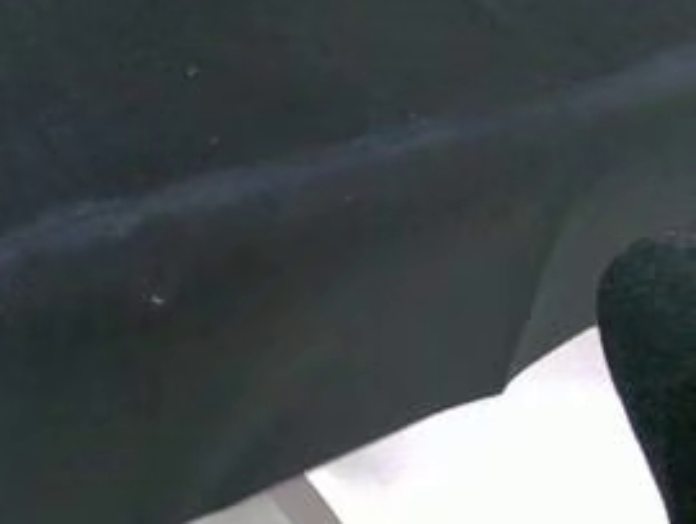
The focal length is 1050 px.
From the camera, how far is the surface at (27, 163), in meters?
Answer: 0.226 meters
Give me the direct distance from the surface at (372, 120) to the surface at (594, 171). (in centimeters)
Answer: 9.2 centimeters
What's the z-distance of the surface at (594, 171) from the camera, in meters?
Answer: 0.341 meters
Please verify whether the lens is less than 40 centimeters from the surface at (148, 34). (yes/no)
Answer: yes
